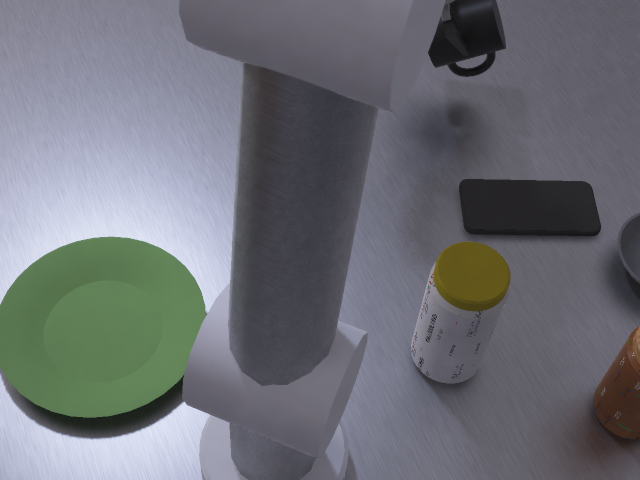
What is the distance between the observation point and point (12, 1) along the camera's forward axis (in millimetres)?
1210

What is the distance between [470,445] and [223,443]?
231 millimetres

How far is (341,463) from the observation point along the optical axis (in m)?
0.841

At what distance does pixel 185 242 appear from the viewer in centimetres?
101.1

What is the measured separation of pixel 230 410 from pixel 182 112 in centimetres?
50.8

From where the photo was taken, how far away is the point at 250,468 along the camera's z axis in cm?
80.4

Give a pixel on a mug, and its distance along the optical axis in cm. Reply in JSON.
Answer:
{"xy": [474, 33], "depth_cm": 105.1}

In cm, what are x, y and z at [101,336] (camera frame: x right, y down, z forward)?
(-21.3, 9.4, 93.6)

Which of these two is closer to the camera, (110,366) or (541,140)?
(110,366)

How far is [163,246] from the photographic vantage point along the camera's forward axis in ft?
3.301

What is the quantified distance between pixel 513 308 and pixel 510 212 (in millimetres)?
118

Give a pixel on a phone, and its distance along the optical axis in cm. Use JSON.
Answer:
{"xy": [529, 207], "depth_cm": 105.2}

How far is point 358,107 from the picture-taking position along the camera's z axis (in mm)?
500

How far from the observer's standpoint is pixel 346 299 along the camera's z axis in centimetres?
98.0

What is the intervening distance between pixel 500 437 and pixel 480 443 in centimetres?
2.1

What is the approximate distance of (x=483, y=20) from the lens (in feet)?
3.426

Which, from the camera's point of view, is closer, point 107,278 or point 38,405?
point 38,405

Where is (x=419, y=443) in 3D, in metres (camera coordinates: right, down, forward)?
(0.093, 0.189, 0.894)

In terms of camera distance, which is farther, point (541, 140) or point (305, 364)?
point (541, 140)
